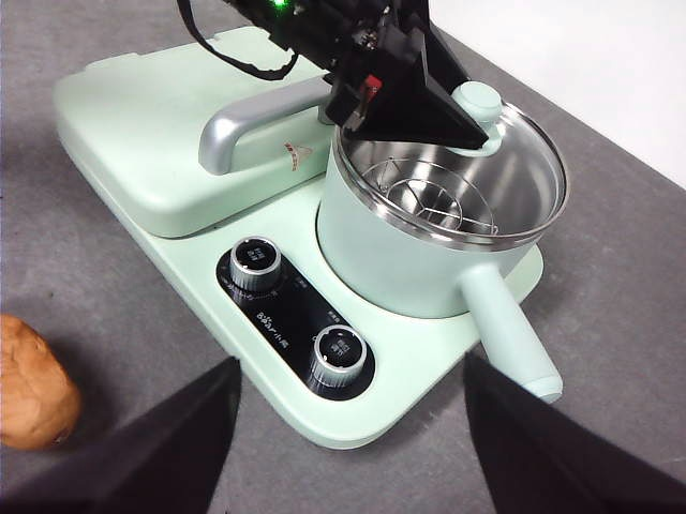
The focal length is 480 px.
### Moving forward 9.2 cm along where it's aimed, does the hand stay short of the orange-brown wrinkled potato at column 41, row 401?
Yes

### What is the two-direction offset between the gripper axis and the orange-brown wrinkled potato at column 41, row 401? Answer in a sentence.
The alignment correction needed for the orange-brown wrinkled potato at column 41, row 401 in the gripper's own frame is 17.2 cm to the left and 9.9 cm down.

